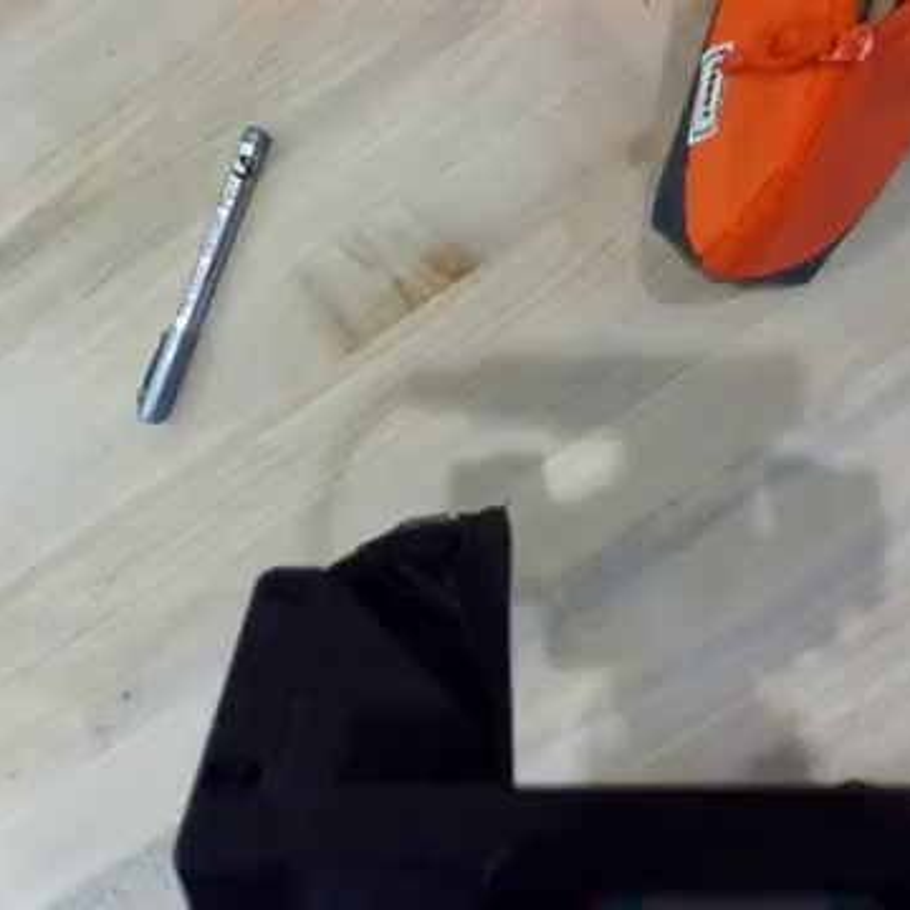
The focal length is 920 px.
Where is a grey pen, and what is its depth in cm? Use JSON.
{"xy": [170, 362], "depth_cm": 42.2}
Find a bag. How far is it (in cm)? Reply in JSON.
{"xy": [827, 79], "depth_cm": 32.3}
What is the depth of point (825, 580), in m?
0.417
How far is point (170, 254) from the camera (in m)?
0.428
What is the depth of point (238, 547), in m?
0.430
